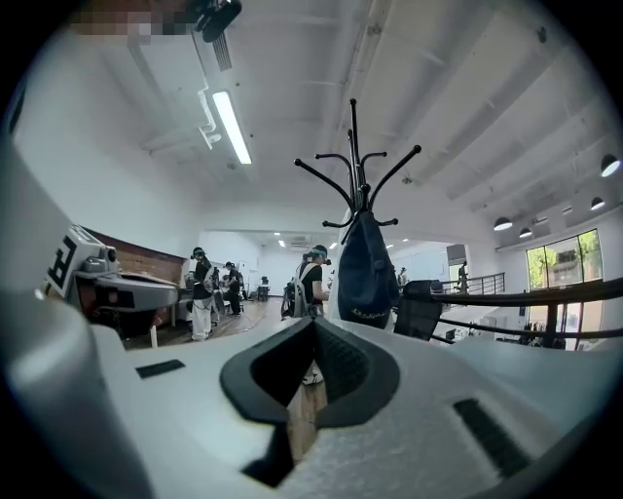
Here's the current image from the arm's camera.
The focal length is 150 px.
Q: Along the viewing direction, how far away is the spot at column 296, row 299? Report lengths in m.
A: 1.29
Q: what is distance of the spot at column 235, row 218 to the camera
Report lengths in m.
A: 3.06
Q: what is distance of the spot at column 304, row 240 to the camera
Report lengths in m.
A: 4.63
